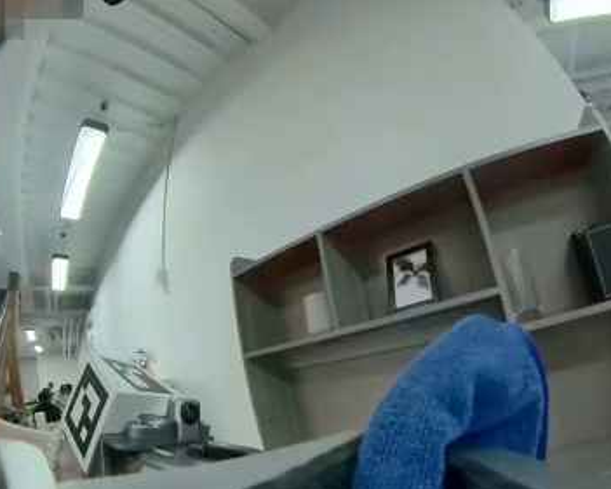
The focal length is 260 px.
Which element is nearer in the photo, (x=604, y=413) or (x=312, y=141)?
(x=604, y=413)

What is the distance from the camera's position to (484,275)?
428 millimetres

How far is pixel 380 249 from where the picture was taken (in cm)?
60.8

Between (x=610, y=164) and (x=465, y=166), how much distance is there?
257 mm

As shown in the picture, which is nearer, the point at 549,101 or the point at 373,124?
the point at 549,101

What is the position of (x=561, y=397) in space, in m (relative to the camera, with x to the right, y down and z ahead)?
(0.454, 0.270, 0.269)

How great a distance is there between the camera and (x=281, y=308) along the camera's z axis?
0.790 m

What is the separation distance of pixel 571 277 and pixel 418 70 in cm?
71.9

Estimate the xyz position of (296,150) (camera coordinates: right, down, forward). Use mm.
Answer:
(-39, -330, 964)

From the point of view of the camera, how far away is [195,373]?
1.208 metres

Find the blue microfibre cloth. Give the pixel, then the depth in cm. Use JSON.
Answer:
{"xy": [429, 442], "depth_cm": 5.7}

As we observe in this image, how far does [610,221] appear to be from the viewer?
0.277 meters

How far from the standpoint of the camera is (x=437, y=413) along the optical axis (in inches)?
2.50

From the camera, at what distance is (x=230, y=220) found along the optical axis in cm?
116.1

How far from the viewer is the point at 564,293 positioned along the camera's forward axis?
0.319 m

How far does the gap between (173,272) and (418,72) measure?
1482mm

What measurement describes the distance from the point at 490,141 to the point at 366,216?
0.354 m

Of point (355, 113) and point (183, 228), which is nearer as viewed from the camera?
point (355, 113)
